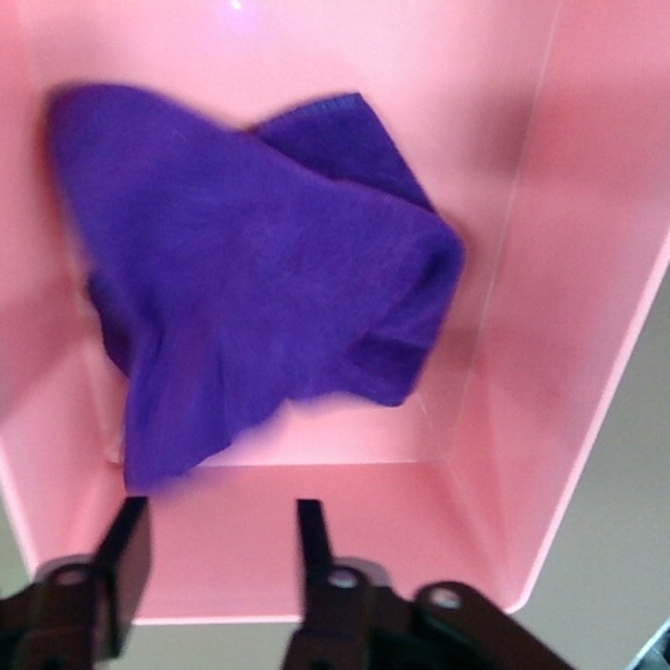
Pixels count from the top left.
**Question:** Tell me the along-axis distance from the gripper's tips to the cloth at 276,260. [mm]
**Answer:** about 121 mm

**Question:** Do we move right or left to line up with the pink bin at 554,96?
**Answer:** right

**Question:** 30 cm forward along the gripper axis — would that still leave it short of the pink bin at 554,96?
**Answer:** no

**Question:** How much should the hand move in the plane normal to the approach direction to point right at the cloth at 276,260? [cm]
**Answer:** 1.8 cm right, 7.5 cm up

